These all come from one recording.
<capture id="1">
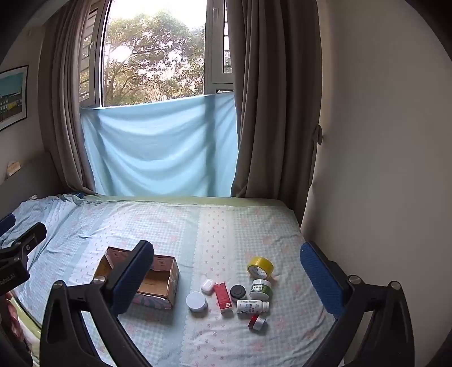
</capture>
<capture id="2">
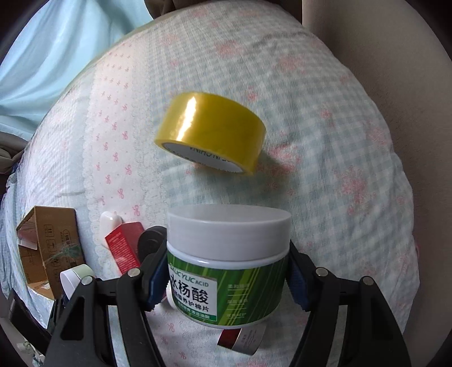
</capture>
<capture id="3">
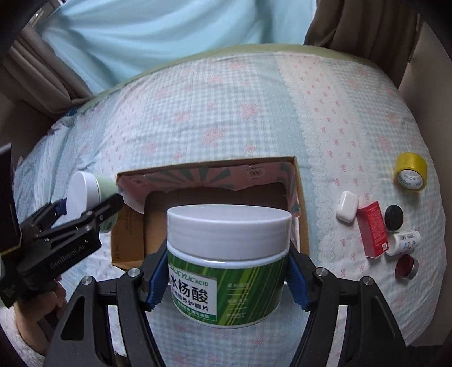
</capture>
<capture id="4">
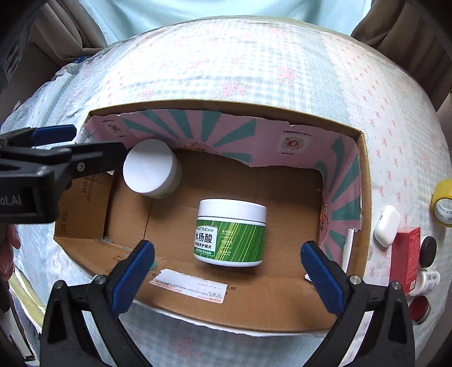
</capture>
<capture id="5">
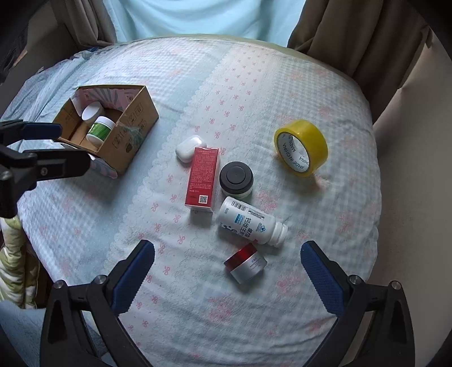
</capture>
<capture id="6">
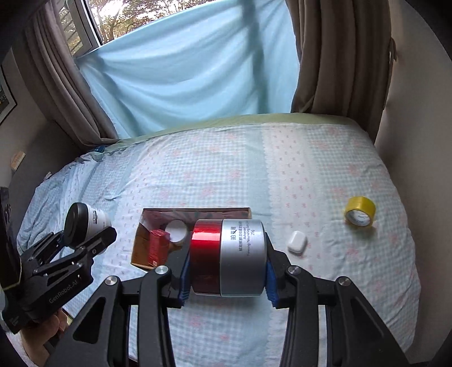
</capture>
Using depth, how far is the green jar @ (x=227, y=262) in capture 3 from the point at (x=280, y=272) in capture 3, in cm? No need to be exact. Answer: 3 cm
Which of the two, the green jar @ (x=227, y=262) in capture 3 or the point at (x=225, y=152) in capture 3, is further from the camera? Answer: the point at (x=225, y=152) in capture 3
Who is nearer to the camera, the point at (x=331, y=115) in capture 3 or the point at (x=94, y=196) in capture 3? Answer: the point at (x=94, y=196) in capture 3
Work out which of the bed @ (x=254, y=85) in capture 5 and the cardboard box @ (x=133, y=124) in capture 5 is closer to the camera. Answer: the cardboard box
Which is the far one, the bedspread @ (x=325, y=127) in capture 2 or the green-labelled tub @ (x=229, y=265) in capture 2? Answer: the bedspread
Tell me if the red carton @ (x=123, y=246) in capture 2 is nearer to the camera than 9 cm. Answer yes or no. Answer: no
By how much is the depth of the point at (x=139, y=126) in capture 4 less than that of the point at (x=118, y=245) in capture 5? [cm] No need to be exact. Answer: 9 cm
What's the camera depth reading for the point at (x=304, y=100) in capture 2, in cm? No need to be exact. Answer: 18 cm
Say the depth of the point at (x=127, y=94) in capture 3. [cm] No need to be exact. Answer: 49 cm
